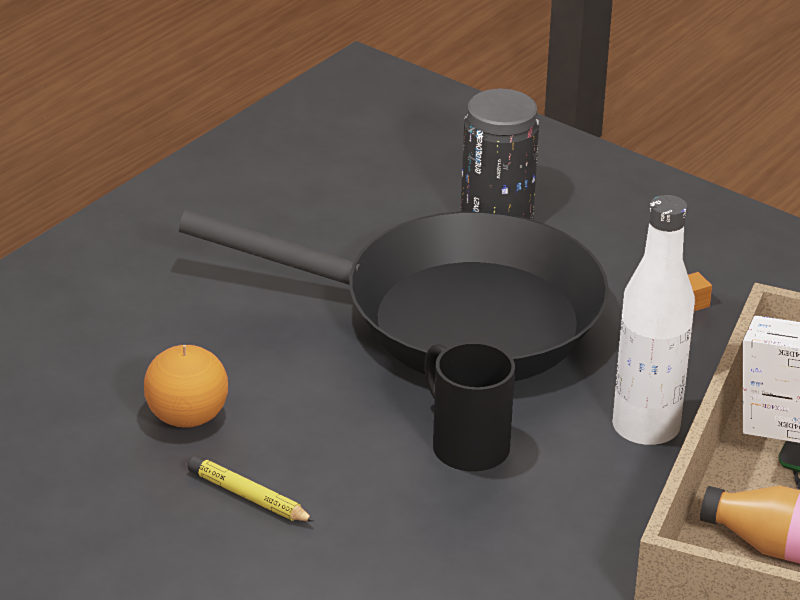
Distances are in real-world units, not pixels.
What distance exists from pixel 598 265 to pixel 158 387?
0.444 metres

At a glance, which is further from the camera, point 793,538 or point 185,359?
point 185,359

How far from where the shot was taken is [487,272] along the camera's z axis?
229.0 cm

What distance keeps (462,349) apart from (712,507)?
0.847 feet

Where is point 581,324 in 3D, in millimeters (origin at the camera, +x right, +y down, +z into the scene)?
(168, 23, 2209)

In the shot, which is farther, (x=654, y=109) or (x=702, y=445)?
(x=654, y=109)

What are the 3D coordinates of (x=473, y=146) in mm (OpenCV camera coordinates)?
(70, -147, 2285)

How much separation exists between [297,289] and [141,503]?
338 millimetres

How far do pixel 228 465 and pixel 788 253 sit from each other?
0.626m

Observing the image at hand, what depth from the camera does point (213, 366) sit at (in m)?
2.068

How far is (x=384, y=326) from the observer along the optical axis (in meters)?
2.215

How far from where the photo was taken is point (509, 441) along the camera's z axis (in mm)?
2063

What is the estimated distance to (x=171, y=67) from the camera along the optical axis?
3.893 meters

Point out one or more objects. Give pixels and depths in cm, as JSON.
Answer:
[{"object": "mug", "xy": [471, 404], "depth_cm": 201.0}, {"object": "pan", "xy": [454, 283], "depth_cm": 227.4}]

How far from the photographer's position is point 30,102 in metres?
3.794

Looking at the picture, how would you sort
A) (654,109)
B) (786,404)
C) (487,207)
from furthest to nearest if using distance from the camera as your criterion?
(654,109)
(487,207)
(786,404)

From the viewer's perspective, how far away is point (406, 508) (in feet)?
6.597

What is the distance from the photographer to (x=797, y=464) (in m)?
2.044
